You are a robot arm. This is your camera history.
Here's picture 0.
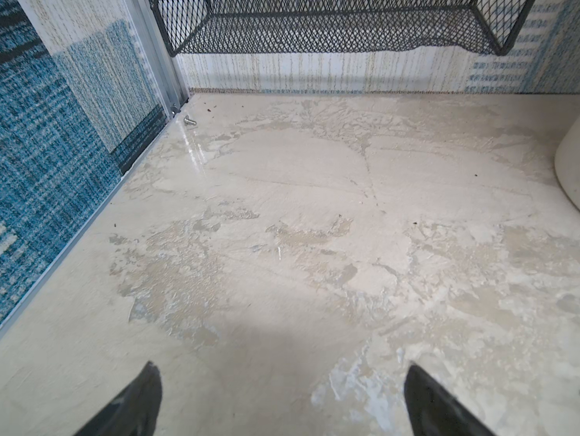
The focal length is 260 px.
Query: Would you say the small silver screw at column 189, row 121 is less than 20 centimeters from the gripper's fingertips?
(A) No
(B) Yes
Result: (A) No
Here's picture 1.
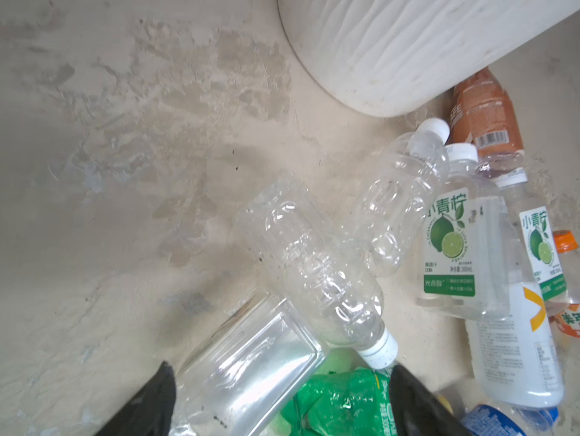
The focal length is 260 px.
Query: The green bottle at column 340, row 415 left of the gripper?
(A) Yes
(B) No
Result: (B) No
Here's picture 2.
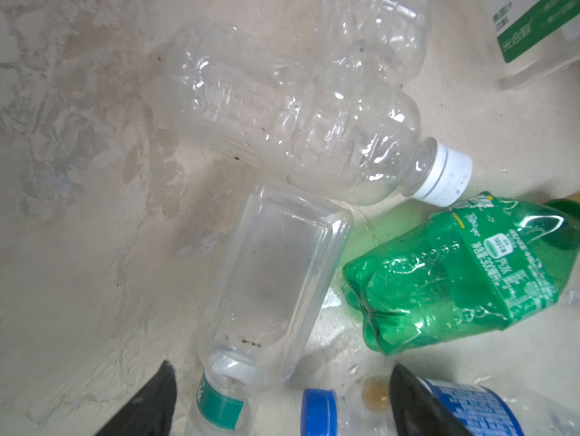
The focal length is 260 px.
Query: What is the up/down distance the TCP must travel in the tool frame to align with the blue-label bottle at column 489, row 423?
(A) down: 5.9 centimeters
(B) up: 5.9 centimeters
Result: (A) down: 5.9 centimeters
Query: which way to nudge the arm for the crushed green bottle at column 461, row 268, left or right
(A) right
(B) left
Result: (A) right
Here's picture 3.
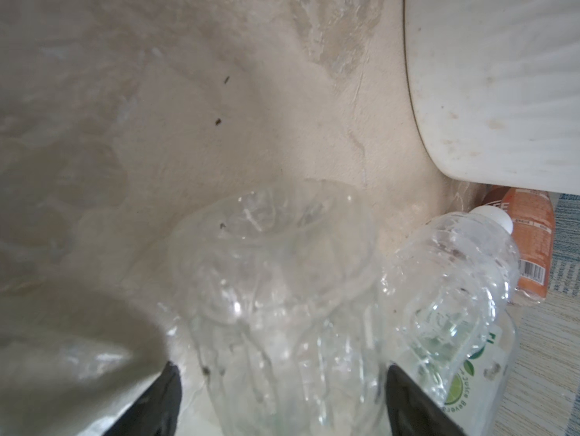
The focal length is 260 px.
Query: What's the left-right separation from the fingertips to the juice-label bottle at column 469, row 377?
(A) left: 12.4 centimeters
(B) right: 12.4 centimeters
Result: (B) right: 12.4 centimeters
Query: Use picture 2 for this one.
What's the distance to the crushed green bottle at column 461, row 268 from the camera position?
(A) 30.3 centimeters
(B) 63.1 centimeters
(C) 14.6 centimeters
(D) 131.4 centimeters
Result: (C) 14.6 centimeters
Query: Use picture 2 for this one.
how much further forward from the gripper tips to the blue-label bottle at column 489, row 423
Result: 1.7 centimeters
